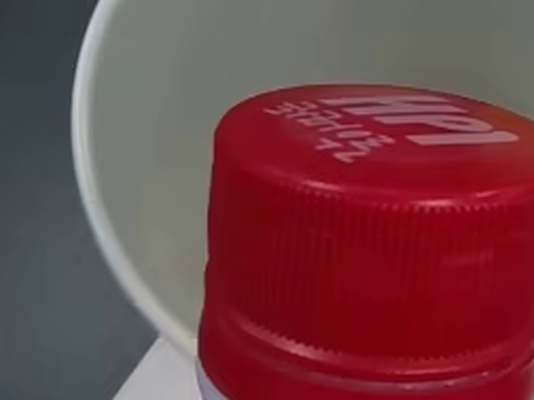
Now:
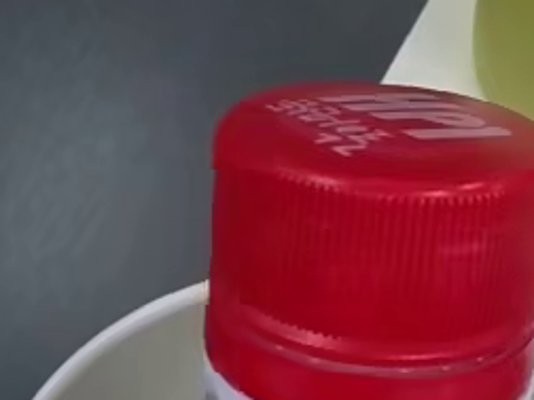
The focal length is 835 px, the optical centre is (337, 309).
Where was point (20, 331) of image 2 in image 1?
[54, 319]
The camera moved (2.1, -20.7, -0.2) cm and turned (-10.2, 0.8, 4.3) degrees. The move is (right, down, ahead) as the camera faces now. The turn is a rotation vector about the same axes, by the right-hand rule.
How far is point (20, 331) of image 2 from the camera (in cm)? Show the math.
Same point in image 1: (54, 319)
Lens distortion: small
With the camera's turn undone = (54, 319) rotated by (10.2, -0.8, -4.3) degrees = (33, 191)
Shift in y = 191 − 331 = -140 px
Pixels from centre = 191 − 309 = -118 px
Depth = (focal length × move down − pixels from centre × move ahead) / shift = (835 × (-20.7) − (-118) × (-0.2)) / (-140) = (-17284.5 − 23.6) / (-140) = -17308.1 / (-140) = 123.6 cm
